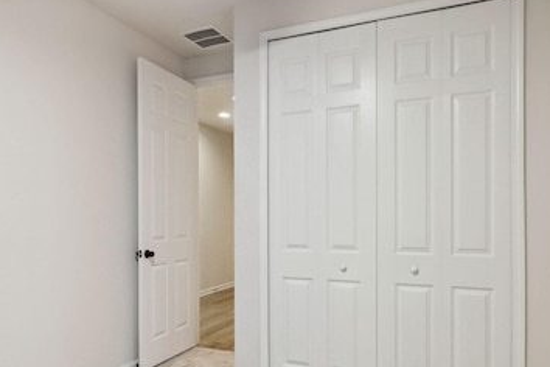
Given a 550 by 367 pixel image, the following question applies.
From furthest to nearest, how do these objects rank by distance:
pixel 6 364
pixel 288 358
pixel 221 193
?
pixel 221 193
pixel 288 358
pixel 6 364

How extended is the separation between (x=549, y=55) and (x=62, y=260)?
296 centimetres

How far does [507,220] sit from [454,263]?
0.34 meters

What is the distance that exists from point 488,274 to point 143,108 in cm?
257

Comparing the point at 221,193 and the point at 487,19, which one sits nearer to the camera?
the point at 487,19

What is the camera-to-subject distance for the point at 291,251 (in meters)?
2.76

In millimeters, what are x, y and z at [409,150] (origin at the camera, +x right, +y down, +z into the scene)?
(757, -174, 2505)

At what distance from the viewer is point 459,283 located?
2.32 metres

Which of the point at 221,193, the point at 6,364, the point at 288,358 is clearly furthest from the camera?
the point at 221,193

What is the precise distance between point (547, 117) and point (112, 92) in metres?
2.73

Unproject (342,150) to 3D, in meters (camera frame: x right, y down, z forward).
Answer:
(0.41, -0.19, 2.68)

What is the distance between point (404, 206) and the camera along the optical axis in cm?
248

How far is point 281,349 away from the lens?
2732 mm

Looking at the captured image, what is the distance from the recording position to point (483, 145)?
2351 millimetres

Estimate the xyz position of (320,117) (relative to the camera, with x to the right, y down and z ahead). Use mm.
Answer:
(281, -388, 2750)

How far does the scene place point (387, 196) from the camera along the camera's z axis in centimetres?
253

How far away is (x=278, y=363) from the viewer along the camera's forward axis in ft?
8.95

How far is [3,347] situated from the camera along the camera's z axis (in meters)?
2.30

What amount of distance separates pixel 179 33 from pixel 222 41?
14.1 inches

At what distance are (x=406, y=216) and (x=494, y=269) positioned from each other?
0.53 metres

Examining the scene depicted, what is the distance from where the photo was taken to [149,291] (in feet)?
10.6

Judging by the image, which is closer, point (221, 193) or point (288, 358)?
point (288, 358)
